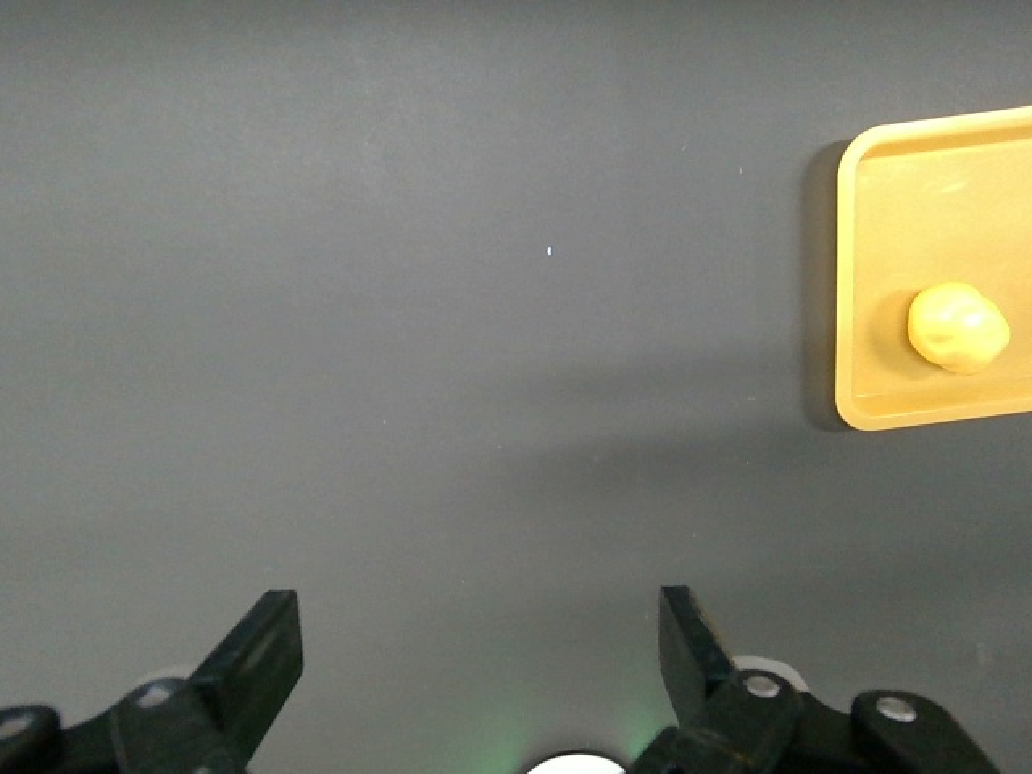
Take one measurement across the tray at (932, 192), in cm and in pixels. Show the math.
Physical span ≈ 26.1 cm
Edges: (933, 120), (933, 421)
Span in pixels = 421 - 120 = 301 px
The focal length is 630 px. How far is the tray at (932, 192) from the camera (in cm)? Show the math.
Depth = focal length × physical span / span in pixels = 630 × 26.1 / 301 = 54.6 cm
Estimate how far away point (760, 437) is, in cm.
59.8
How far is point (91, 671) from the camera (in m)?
0.649
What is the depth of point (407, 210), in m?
0.539
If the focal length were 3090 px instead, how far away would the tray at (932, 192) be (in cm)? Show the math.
Depth = focal length × physical span / span in pixels = 3090 × 26.1 / 301 = 267.9 cm
